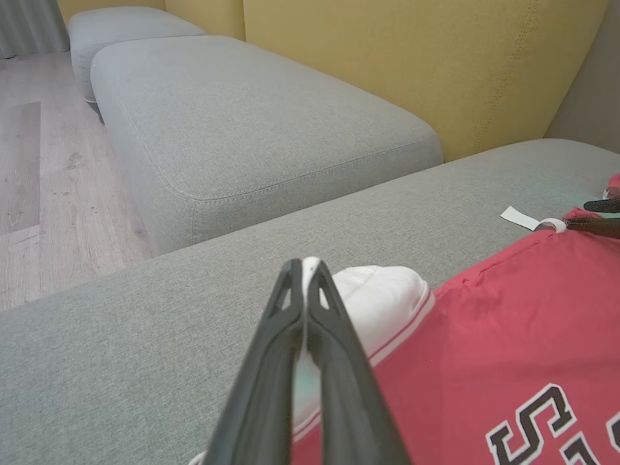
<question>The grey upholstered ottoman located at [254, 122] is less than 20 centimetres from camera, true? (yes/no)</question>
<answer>no</answer>
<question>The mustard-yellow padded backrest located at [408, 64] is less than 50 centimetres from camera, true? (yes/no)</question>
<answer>no</answer>
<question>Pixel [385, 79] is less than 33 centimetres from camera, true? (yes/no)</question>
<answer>no</answer>
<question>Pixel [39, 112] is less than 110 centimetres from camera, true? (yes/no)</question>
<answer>no</answer>
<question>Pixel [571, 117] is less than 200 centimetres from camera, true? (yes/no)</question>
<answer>yes</answer>
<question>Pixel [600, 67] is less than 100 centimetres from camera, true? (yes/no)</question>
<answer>yes</answer>
